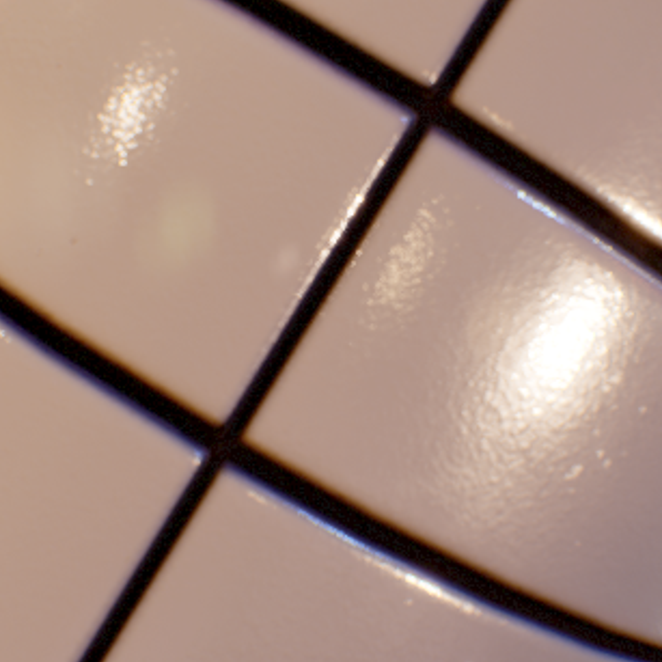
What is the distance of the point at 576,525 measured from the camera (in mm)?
548

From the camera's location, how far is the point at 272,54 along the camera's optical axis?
47 cm

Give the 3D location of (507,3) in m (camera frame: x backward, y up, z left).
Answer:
(-0.46, 0.23, -0.12)

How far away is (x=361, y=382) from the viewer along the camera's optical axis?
0.50 meters

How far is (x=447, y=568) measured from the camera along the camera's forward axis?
53 cm

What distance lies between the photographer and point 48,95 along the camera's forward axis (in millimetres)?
504

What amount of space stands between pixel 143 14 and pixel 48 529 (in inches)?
14.9

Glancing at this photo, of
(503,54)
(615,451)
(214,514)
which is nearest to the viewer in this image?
(503,54)

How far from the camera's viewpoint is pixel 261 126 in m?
0.48

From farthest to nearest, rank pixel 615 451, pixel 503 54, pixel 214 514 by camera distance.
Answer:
pixel 615 451 > pixel 214 514 > pixel 503 54

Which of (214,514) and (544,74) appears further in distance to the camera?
(214,514)

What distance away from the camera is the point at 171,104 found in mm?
482

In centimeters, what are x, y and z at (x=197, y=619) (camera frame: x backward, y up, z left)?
(-52, -21, 10)

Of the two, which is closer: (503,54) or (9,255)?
(503,54)

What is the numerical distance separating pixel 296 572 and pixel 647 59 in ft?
1.46

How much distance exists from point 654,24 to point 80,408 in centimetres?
49

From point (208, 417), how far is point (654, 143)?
0.38m

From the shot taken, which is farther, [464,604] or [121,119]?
[464,604]

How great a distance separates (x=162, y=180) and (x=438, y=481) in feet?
0.97

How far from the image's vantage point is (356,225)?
1.57ft

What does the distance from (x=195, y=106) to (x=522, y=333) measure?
285 mm

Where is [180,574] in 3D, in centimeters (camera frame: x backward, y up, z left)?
(-51, -17, 11)

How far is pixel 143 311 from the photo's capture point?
49 centimetres
